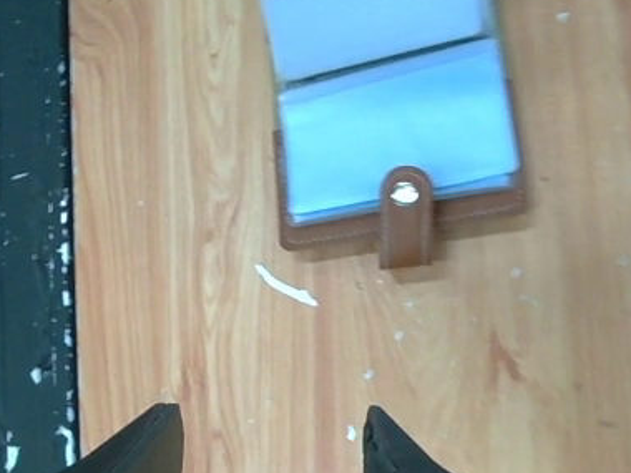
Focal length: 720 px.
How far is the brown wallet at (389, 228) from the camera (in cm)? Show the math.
Actual size ≈ 4.0 cm
Endpoints: (383, 267), (401, 166)
Apparent size = √((401 - 383)² + (267 - 166)²) = 103 px
Depth = focal length · actual size / apparent size = 720 · 4.0 / 103 = 28.0 cm
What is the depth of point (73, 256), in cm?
36.4
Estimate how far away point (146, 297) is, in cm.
34.6
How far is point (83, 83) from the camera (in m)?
0.365
